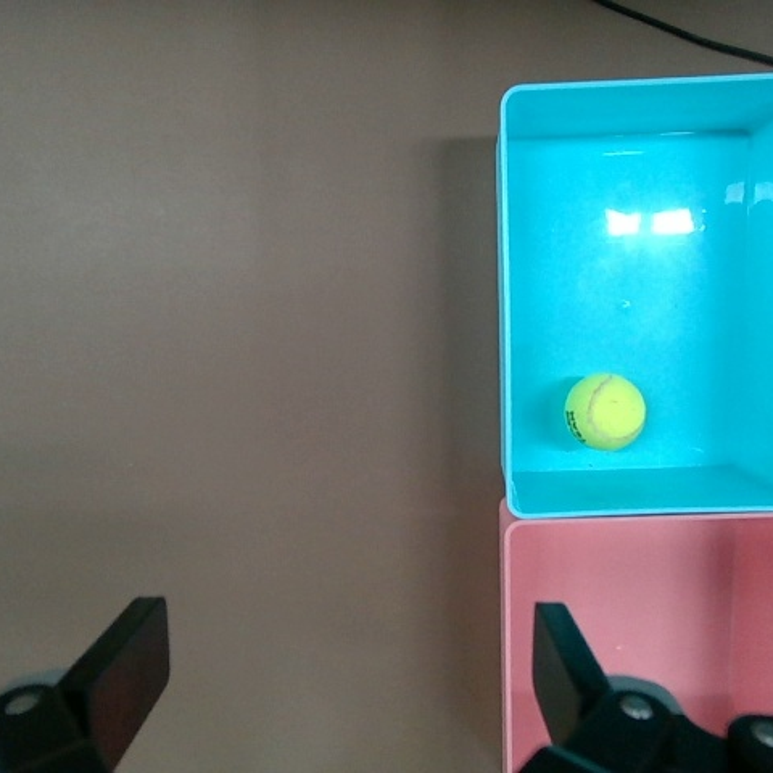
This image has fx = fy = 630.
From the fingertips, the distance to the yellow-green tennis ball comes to 0.393 metres.
